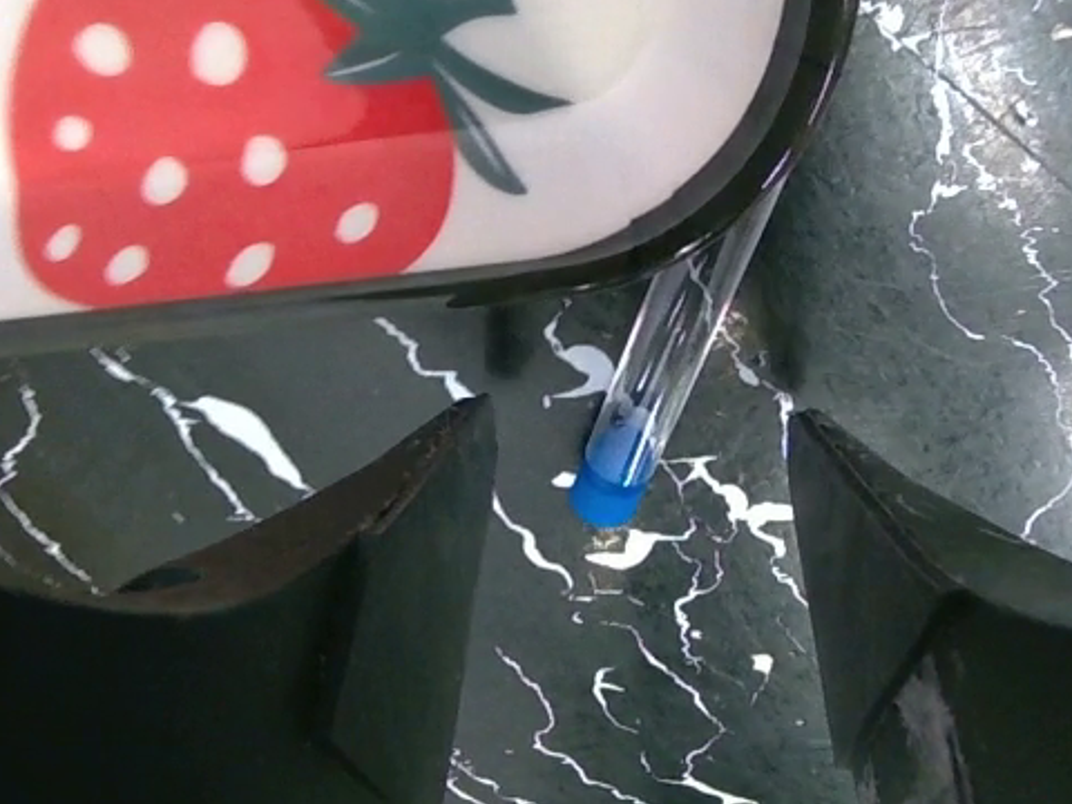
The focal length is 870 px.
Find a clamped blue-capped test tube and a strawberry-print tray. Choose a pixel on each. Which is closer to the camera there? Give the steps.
Clamped blue-capped test tube: at (691, 293), depth ≈ 14.5 cm
Strawberry-print tray: at (293, 25), depth ≈ 11.8 cm
Comparison: 11.8 < 14.5
Closer: strawberry-print tray
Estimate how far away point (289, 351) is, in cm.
15.5
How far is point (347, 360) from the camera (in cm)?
15.6
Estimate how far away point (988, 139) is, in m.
0.128
